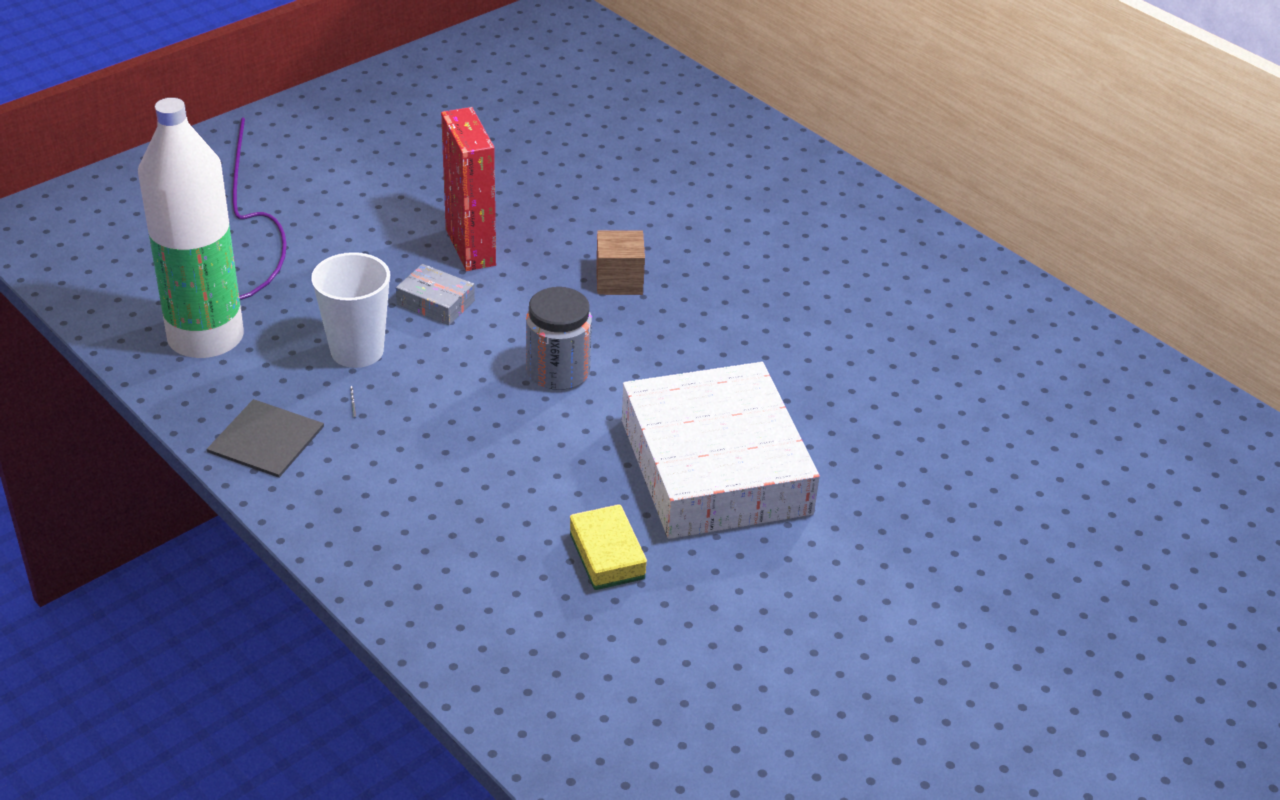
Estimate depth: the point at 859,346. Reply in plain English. The point at 859,346 appears at a camera distance of 2.11 m.
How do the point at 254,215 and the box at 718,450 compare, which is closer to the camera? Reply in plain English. Between the point at 254,215 and the box at 718,450, the one closer to the camera is the box at 718,450.
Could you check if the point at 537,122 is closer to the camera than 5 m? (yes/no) yes
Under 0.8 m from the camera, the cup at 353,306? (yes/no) no
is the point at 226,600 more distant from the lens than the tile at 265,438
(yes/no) yes
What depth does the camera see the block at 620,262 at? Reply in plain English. The block at 620,262 appears at a camera distance of 2.13 m.
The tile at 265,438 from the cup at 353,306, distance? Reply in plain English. distance from the tile at 265,438 to the cup at 353,306 is roughly 0.17 m
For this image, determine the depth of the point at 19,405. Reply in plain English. The point at 19,405 appears at a camera distance of 2.46 m.
